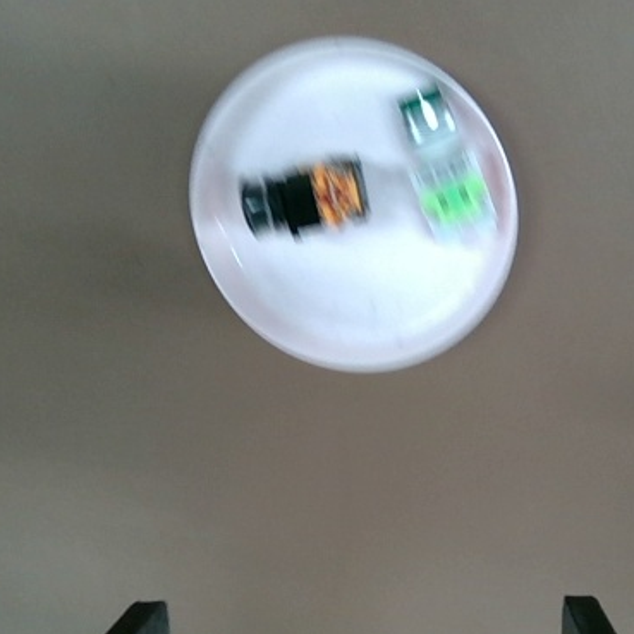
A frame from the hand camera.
To pick up the small pink plate @ (356,311), how wide is it across?
=> 0.186 m
which of the orange switch @ (308,203) and the small pink plate @ (356,311) does the camera see from farther away
=> The small pink plate
